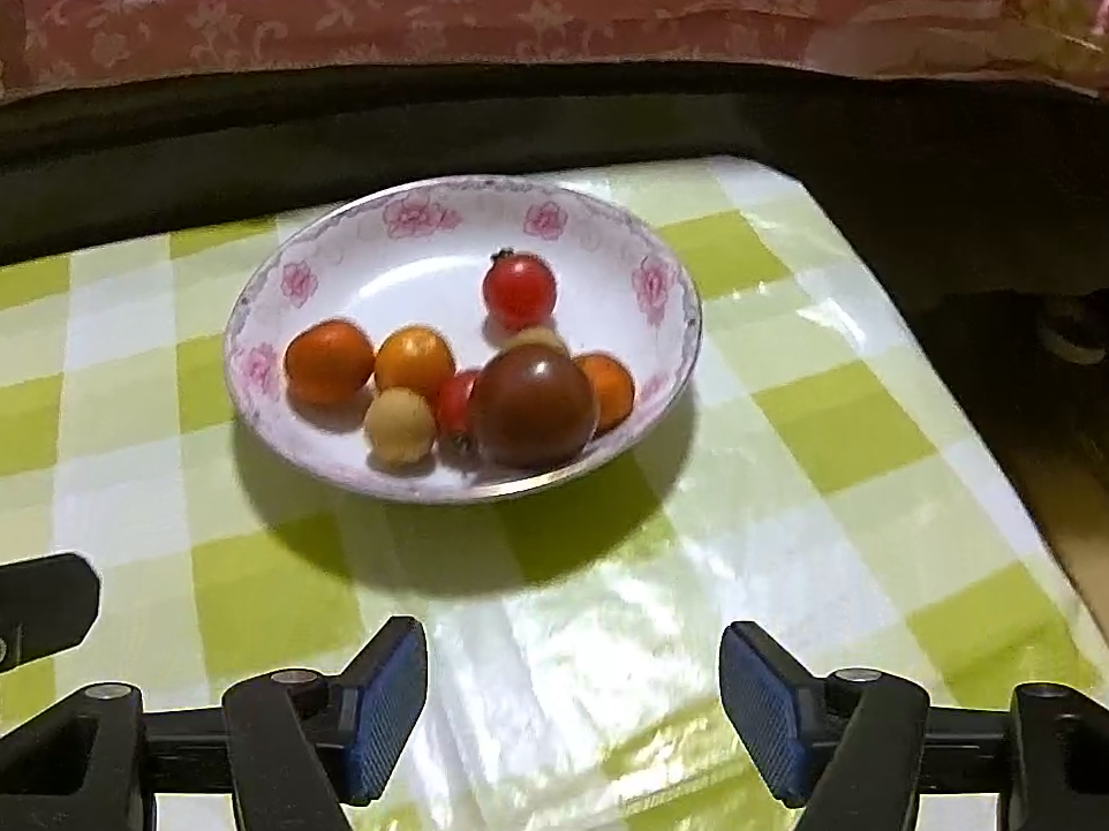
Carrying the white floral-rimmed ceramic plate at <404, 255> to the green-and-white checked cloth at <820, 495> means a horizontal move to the right in the frame.
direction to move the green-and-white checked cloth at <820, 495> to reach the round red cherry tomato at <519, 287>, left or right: left
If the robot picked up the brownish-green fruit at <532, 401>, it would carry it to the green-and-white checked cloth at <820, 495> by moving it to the right in the frame.
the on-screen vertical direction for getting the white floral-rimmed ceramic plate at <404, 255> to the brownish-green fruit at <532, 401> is down
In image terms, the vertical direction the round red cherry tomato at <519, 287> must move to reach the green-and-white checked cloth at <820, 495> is down.
